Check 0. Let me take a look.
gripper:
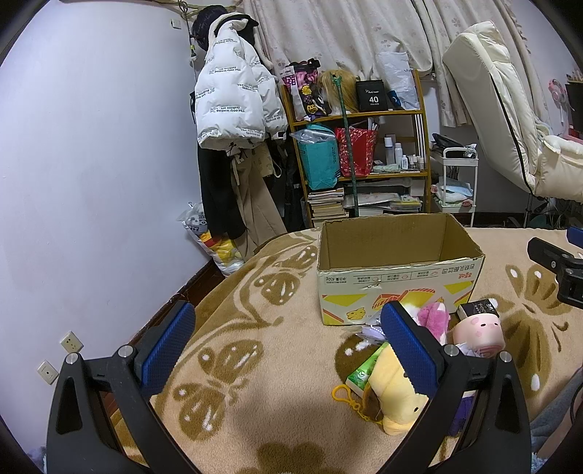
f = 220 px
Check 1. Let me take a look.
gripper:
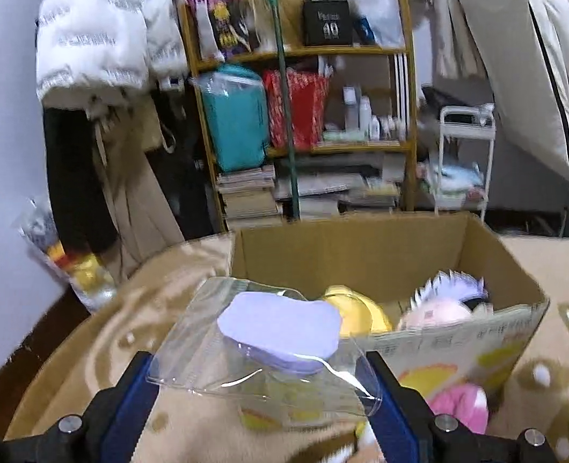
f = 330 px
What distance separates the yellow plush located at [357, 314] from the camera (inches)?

Roughly 11 inches.

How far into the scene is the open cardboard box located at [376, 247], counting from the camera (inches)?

Roughly 12 inches.

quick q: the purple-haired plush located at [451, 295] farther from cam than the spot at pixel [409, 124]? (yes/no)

No.

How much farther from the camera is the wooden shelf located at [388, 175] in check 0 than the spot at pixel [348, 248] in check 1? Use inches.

28 inches.

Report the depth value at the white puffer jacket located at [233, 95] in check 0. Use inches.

Roughly 29 inches.

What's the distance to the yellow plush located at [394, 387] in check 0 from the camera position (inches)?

Roughly 6 inches.

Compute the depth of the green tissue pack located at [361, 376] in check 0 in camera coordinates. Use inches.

Roughly 8 inches.

